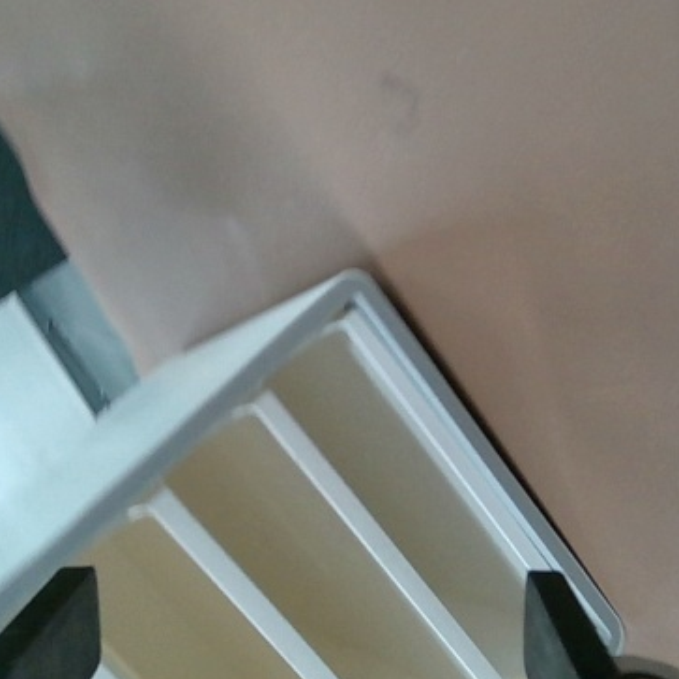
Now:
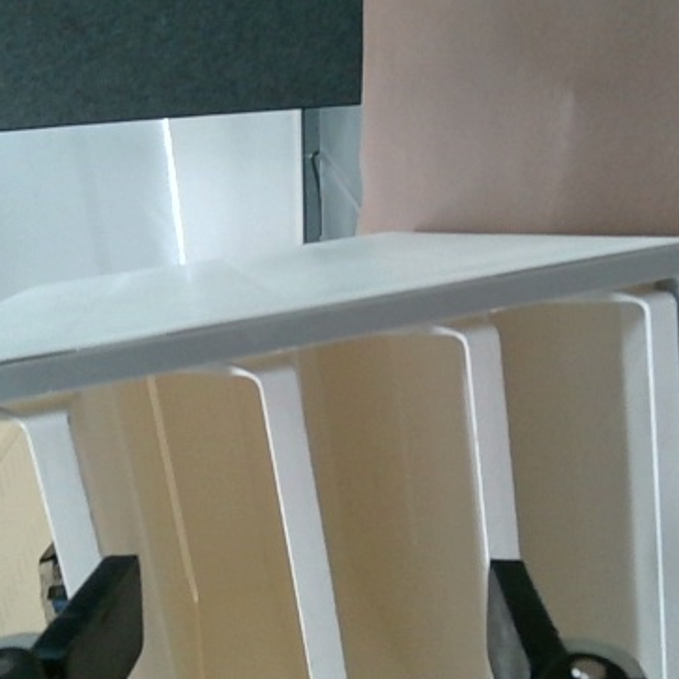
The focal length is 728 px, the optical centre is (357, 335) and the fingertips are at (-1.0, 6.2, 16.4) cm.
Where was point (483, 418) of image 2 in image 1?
[297, 448]
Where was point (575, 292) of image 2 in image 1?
[302, 339]
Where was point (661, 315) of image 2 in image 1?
[357, 323]
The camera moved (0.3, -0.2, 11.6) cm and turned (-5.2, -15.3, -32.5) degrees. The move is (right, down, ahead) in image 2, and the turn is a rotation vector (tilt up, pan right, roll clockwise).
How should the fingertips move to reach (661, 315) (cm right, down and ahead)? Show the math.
Same point in image 1: (357, 323)
Lens distortion: small
With the camera's turn undone = (357, 323) rotated by (5.2, 15.3, 32.5) degrees = (572, 316)
Parallax in x = 572 − 661 = -89 px
Pixels from centre = 572 − 357 = 215 px
Depth = (focal length × move right − pixels from centre × move ahead) ÷ parallax = (728 × 0.3 − 215 × 11.6) ÷ (-89) = (218.4 − 2494) ÷ (-89) = -2275.6 ÷ (-89) = 25.6 cm
Right of the camera = (x − centre x) × depth ÷ focal length = (661 − 357) × 25.6 ÷ 728 = 10.7 cm
Down from the camera = (y − centre y) × depth ÷ focal length = (315 − 335) × 25.6 ÷ 728 = -0.7 cm
From the fingertips = (right, down, depth) − fingertips = (10.7, -0.7, 25.6) − (-1.0, 6.2, 16.4) = (11.7, -6.9, 9.2) cm
Between the fingers? no
